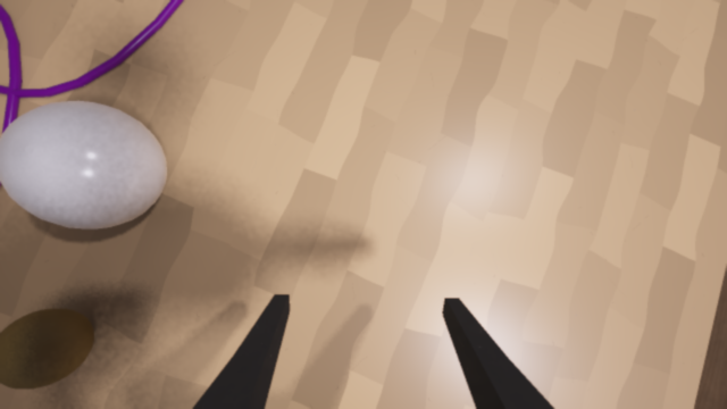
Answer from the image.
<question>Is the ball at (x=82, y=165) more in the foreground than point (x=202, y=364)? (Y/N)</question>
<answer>Y.</answer>
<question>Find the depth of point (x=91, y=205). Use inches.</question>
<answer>5.6 in.</answer>
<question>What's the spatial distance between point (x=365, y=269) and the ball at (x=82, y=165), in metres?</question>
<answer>0.155 m.</answer>
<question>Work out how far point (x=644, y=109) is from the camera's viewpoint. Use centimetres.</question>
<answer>22.7 cm.</answer>
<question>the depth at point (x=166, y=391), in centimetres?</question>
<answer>18.6 cm.</answer>
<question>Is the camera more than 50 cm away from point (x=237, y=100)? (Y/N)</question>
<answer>N.</answer>
